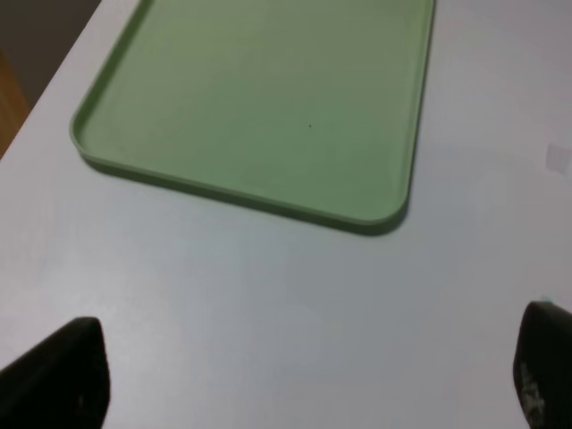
[request] Which of the tray near (259,107) and point (419,286) is at the front, depth-wise?
[reply] Point (419,286).
[request] How far off is point (319,398) from whoever took this picture?
[reply] About 337 mm.
[request] Distance of point (517,246) from camera < 1000 mm?
[reply] Yep.
[request] What depth does the camera see point (275,140) at?
[reply] About 436 mm.
